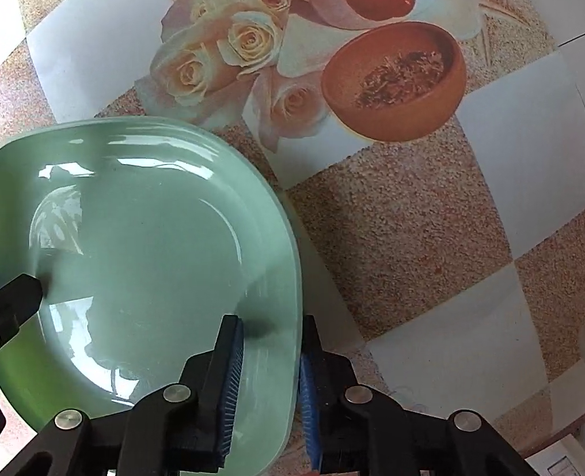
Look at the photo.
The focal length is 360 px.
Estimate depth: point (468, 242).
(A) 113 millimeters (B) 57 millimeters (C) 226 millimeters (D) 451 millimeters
(A) 113 millimeters
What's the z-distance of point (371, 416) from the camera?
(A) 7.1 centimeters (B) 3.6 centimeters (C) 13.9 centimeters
(A) 7.1 centimeters
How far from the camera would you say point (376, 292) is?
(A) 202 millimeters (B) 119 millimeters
(B) 119 millimeters
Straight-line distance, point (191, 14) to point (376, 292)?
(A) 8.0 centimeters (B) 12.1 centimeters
(B) 12.1 centimeters
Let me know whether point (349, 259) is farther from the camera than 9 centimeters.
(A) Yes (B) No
(A) Yes
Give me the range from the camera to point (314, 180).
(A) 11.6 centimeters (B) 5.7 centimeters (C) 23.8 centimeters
(A) 11.6 centimeters
